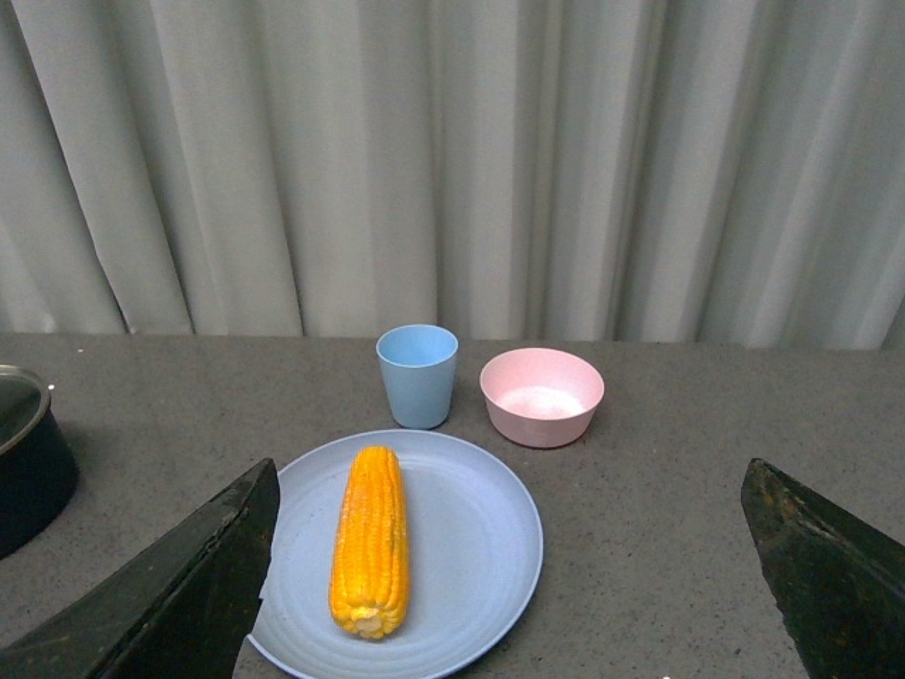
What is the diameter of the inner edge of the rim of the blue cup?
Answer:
7.2 centimeters
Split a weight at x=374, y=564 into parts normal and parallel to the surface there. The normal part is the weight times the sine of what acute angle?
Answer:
77 deg
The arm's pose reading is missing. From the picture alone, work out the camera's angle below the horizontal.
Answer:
30 deg
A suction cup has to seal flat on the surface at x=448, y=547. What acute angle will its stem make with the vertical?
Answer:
1 deg
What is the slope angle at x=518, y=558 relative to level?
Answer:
33 deg
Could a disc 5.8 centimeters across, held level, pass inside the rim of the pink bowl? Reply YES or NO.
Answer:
YES
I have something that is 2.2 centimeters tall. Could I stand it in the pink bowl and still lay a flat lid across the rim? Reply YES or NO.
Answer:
YES
